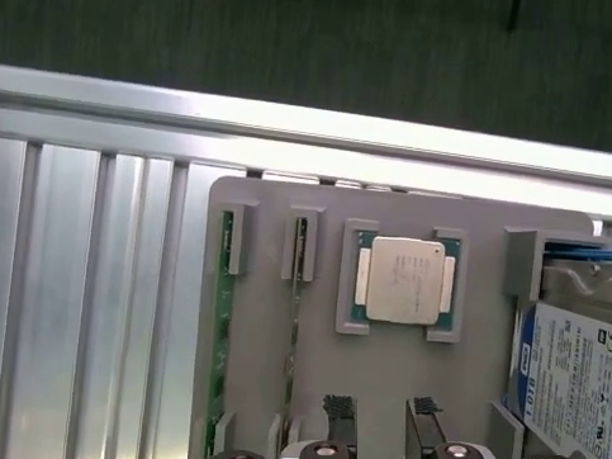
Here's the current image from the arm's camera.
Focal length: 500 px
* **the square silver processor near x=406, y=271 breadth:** 4 centimetres.
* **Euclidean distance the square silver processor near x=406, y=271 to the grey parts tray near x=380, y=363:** 5 centimetres.
